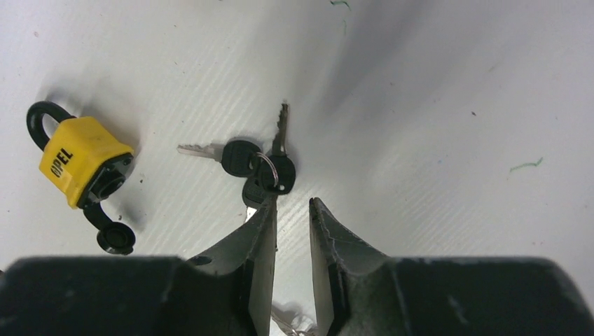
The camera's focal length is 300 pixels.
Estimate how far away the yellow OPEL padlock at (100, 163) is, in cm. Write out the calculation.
True span: about 4.6 cm
Endpoints: (63, 193), (124, 144)
Span in the image = sqrt((124 - 63)^2 + (193 - 144)^2) = 78 px
Distance from the camera = focal length * true span / span in the image = 300 * 4.6 / 78 = 17.7 cm
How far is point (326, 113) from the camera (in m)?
0.17
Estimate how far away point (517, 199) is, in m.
0.17
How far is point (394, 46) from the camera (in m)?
0.16
